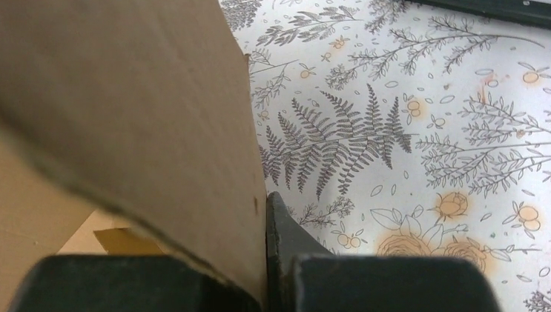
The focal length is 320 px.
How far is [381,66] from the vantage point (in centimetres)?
28.4

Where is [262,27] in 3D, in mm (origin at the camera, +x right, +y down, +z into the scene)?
(-14, -140, 351)

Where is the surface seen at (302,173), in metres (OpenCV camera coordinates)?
(0.025, 0.016, 0.298)

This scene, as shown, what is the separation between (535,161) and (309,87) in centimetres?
18.4

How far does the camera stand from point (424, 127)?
0.848 ft

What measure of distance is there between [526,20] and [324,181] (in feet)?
0.613

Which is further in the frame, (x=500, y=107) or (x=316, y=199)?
(x=316, y=199)

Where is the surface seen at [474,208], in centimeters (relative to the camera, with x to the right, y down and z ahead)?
(14.4, 3.8, 23.3)

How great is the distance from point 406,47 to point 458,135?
0.290 ft

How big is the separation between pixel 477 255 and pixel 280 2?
0.977ft

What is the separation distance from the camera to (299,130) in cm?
30.8

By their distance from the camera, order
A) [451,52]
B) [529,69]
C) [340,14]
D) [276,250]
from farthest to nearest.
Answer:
[340,14], [451,52], [529,69], [276,250]

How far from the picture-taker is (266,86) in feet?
1.096

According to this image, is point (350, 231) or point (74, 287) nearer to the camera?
point (74, 287)

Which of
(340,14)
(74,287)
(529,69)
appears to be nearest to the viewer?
(74,287)

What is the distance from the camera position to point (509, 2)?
0.230 metres

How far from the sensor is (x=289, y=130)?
1.026 ft

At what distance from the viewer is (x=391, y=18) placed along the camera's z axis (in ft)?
0.944

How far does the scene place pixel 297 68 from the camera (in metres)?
0.322

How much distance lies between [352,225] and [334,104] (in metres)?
0.110

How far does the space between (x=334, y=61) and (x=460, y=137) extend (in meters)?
0.127

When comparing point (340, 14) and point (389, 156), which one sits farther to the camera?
point (340, 14)

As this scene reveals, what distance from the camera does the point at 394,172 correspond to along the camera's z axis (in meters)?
0.262
